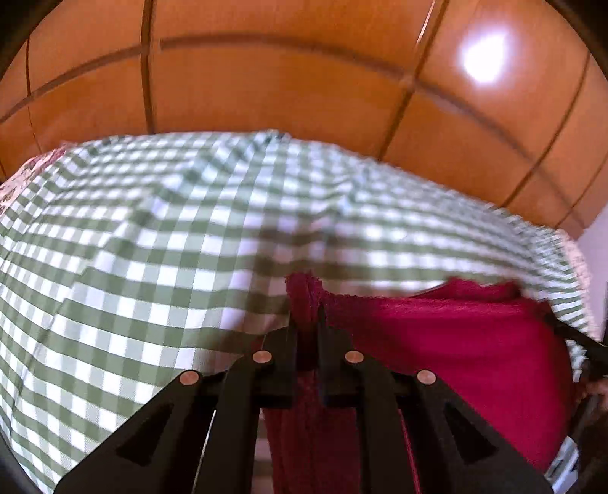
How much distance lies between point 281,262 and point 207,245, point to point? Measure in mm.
58
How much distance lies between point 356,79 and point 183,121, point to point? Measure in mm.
272
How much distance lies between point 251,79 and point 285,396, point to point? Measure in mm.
353
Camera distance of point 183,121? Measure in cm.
30.3
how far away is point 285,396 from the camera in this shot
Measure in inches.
2.4
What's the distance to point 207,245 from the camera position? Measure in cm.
16.9
